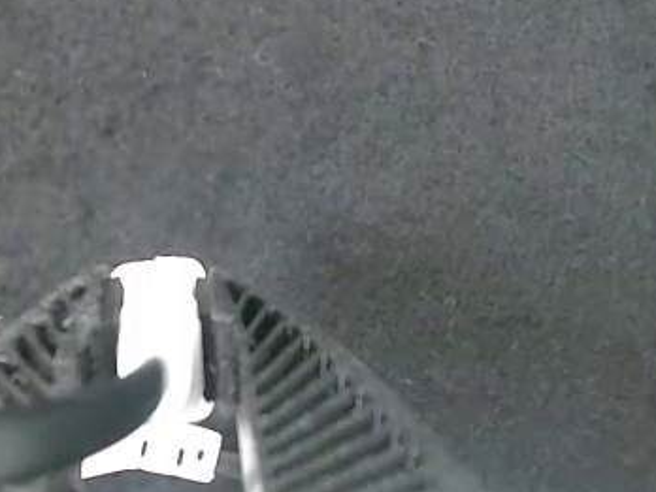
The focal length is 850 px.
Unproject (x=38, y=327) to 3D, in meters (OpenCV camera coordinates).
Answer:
(-0.039, 0.011, 0.112)

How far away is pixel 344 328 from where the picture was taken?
182 millimetres

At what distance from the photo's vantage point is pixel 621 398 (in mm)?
189

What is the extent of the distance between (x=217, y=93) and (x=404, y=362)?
6.9 cm

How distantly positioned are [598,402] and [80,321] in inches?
4.63

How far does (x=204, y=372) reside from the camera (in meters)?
0.124

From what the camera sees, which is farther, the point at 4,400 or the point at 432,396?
the point at 432,396

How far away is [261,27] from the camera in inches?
7.30

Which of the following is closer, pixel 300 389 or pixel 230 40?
pixel 300 389

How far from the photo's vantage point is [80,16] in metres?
0.180

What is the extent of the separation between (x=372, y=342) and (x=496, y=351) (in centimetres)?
2.6

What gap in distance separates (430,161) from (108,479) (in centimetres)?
9.5

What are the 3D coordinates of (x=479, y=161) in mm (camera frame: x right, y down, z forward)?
(32, -18, 190)

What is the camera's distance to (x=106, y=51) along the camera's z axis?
180 millimetres

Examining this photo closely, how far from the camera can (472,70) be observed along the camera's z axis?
0.627ft

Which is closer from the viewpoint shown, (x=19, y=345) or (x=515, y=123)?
(x=19, y=345)

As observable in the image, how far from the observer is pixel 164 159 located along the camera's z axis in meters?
0.180

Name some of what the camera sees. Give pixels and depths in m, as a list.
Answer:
- small white plug [159, 349]: 0.120 m
